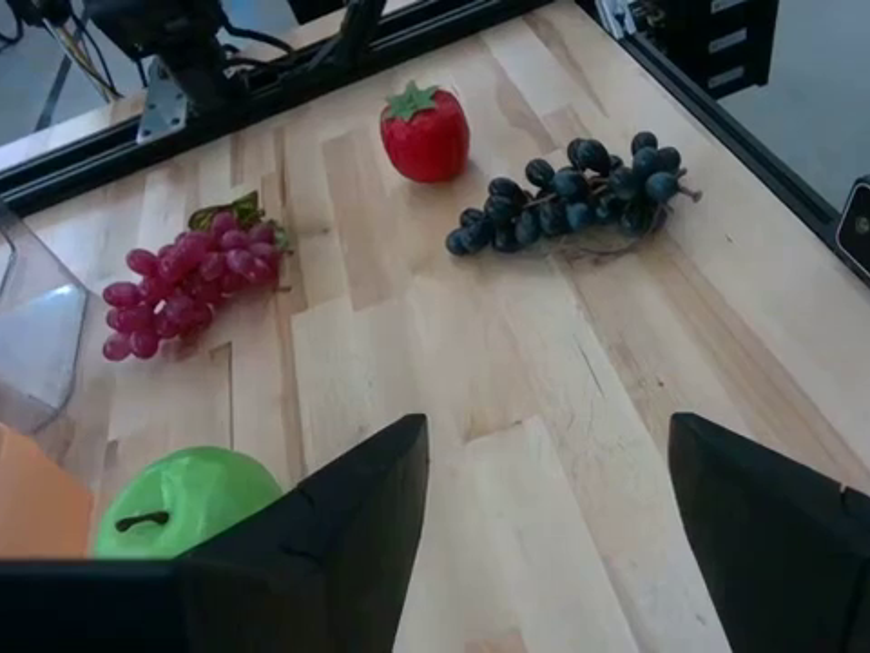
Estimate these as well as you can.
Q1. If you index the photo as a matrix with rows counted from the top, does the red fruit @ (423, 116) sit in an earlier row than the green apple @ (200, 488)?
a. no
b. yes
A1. b

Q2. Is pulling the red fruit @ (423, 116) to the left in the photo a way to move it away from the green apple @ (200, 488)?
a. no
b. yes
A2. a

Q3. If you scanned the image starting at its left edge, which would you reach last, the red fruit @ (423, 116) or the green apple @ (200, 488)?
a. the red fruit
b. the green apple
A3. a

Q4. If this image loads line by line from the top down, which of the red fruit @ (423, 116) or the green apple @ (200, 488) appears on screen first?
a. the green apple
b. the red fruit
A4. b

